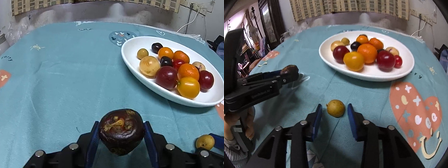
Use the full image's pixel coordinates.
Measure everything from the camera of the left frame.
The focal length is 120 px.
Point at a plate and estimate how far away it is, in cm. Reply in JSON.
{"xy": [133, 47], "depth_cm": 26.7}
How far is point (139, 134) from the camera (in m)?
0.103
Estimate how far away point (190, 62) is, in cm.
28.8
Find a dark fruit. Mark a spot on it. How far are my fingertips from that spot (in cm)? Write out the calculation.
Where the fingertips would meet: at (121, 124), depth ≈ 13.1 cm
Dark fruit: at (121, 131), depth ≈ 10.1 cm
Forward = object depth - fingertip depth = 10.1 - 13.1 = -3.0 cm
Right of the fingertips ≈ 0.1 cm
Down from the fingertips ≈ -0.1 cm
Distance = √(forward² + right² + down²) = √((-3.0)² + 0.1² + (-0.1)²) = 3.0 cm
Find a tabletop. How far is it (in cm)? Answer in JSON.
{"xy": [53, 77], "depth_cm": 19.0}
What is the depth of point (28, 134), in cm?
11.2
